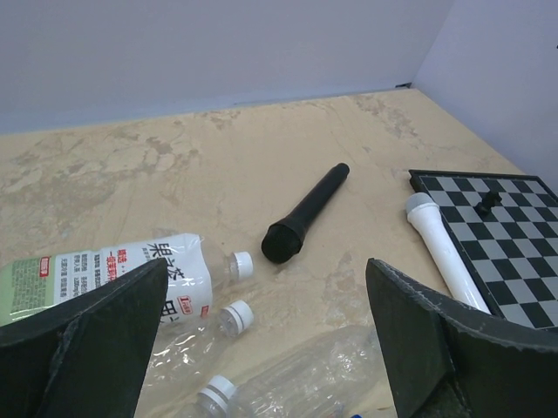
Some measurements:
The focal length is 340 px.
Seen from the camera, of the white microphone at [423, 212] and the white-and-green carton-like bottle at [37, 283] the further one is the white microphone.
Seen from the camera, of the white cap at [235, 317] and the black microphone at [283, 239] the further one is the black microphone.
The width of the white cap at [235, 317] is 3.3 centimetres.
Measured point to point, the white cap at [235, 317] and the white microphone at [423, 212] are 32.6 centimetres apart.
